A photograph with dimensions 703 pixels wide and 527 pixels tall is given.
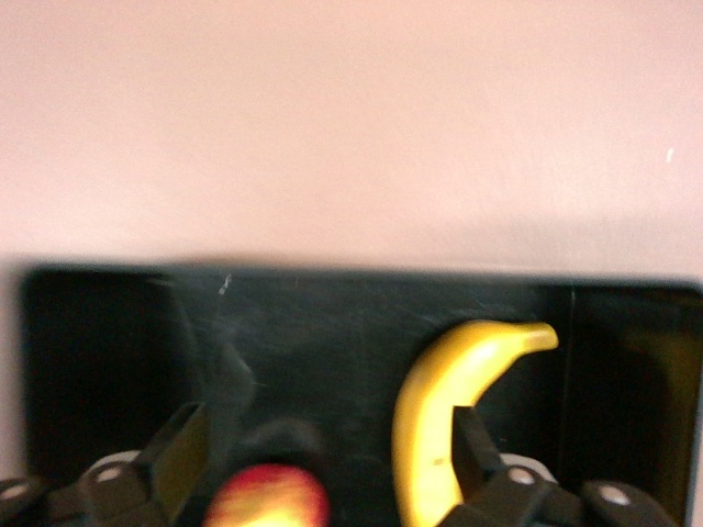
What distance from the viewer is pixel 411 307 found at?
0.290 m

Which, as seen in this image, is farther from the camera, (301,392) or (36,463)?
(301,392)

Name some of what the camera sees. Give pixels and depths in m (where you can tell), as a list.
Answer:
- banana [447, 423]
- box floor [319, 320]: 0.288 m
- apple [268, 505]: 0.241 m

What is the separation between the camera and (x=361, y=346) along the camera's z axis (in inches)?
11.46

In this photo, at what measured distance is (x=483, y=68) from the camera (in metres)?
0.276

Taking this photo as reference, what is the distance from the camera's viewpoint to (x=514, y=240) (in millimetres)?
288

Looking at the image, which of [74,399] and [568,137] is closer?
[74,399]

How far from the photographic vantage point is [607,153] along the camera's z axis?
0.284 meters

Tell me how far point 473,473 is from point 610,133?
26.0 centimetres

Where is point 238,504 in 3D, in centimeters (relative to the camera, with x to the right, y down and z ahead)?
(-6.8, 13.8, 24.6)

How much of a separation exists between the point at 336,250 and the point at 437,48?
0.481ft

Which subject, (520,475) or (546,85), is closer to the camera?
(520,475)

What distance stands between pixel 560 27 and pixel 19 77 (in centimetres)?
34.8

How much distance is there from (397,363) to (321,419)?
0.066m

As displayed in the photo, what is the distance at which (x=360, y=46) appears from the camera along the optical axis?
0.894ft

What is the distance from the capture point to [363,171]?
280 mm

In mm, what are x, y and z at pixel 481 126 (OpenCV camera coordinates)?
(84, -93, 280)

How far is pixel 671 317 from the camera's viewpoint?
0.725ft
